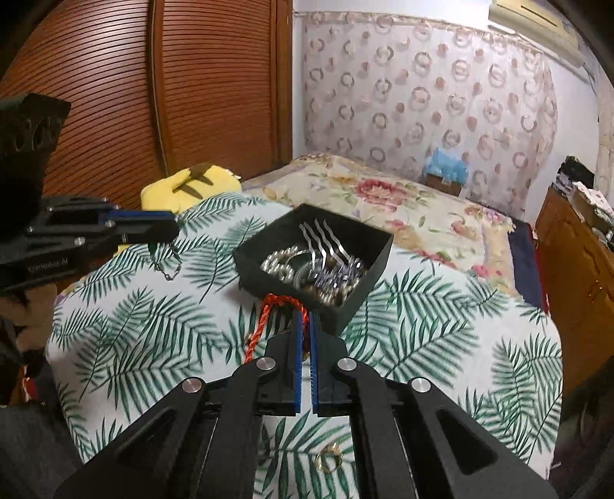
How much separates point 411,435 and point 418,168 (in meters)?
2.126

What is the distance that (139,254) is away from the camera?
324 mm

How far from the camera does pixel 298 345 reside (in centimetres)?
9.5

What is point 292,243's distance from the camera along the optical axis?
0.316m

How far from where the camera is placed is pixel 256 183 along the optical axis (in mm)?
1020

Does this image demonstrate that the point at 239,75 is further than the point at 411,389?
Yes

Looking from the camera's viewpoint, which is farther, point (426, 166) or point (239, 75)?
point (426, 166)

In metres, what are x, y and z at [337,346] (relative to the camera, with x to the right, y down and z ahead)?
(0.013, 0.036, 0.092)

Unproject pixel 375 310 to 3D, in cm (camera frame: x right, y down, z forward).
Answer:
(7.5, 5.5, 24.3)

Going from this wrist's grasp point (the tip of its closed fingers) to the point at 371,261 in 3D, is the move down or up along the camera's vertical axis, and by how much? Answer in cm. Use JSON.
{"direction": "up", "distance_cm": 3.4}

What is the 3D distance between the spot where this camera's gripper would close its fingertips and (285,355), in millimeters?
41

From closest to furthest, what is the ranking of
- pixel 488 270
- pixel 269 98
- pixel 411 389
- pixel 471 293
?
pixel 411 389, pixel 471 293, pixel 488 270, pixel 269 98

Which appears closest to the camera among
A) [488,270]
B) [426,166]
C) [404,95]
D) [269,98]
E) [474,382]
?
[474,382]

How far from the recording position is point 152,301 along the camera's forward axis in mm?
251

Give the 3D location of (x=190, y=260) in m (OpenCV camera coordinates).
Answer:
(-0.165, 0.003, 0.309)

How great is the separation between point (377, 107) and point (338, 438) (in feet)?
7.042

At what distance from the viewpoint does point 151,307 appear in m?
0.243

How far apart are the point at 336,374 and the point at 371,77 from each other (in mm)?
2175

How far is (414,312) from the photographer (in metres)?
0.237

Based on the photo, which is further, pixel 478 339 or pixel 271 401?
pixel 478 339

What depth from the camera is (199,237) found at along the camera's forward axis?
35.3cm

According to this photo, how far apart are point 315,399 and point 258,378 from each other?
20mm

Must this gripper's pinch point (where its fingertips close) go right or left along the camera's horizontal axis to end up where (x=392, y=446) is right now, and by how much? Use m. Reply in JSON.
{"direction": "right", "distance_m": 0.021}

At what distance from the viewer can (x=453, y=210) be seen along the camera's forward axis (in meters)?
1.008

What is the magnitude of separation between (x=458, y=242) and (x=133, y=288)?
1011 millimetres

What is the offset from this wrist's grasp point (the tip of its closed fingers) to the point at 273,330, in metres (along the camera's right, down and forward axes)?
(-0.034, 0.035, 0.099)

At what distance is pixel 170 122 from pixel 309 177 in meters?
0.735
